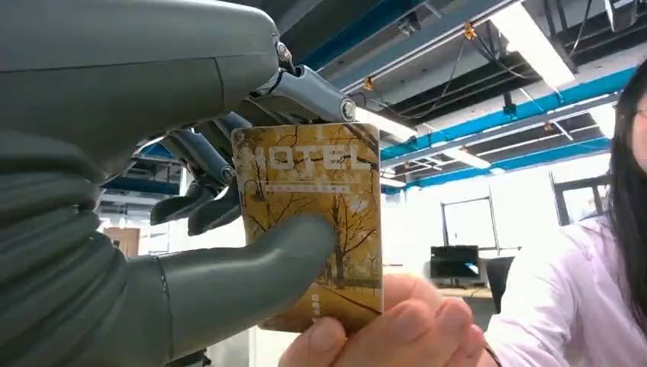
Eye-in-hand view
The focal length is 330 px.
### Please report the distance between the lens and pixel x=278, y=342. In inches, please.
15.8

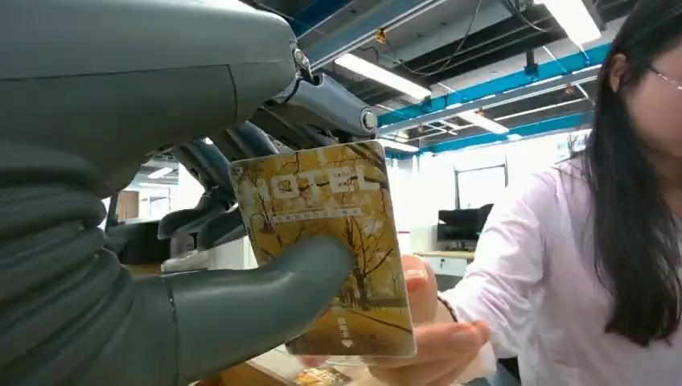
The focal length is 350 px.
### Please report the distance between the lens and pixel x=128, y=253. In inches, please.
39.8

